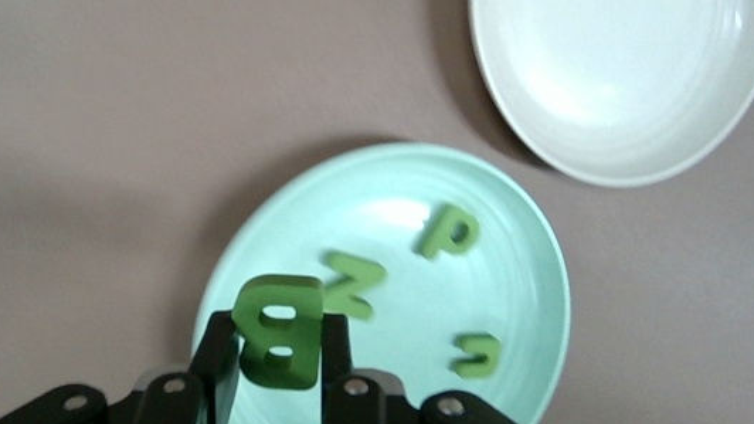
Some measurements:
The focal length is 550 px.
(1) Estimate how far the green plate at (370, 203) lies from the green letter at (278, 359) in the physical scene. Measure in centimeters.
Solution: Measured point to point, the green letter at (278, 359) and the green plate at (370, 203) are 13.8 centimeters apart.
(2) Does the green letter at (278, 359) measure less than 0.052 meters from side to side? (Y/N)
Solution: Y.
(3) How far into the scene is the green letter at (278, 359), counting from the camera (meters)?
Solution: In camera coordinates, the green letter at (278, 359) has a depth of 0.146 meters.
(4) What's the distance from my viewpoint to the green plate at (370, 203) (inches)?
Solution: From where the picture was taken, the green plate at (370, 203) is about 10.8 inches away.
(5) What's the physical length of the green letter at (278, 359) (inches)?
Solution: The longest measurement of the green letter at (278, 359) is around 1.2 inches.
